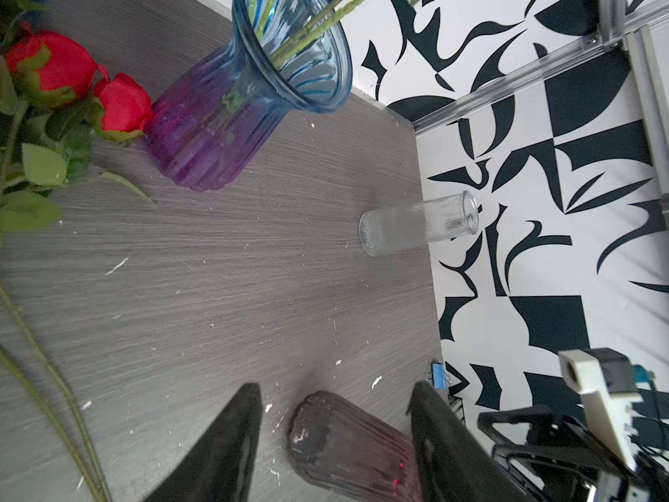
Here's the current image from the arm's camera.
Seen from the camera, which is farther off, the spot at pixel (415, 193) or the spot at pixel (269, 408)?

The spot at pixel (415, 193), by depth.

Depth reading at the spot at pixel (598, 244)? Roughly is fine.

Maybe 58 cm.

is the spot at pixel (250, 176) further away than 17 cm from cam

Yep

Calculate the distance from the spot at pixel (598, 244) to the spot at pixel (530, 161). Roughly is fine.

Straight line: 22 cm.

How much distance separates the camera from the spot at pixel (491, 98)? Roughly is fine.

It's 70 cm away.

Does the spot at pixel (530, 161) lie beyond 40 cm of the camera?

Yep

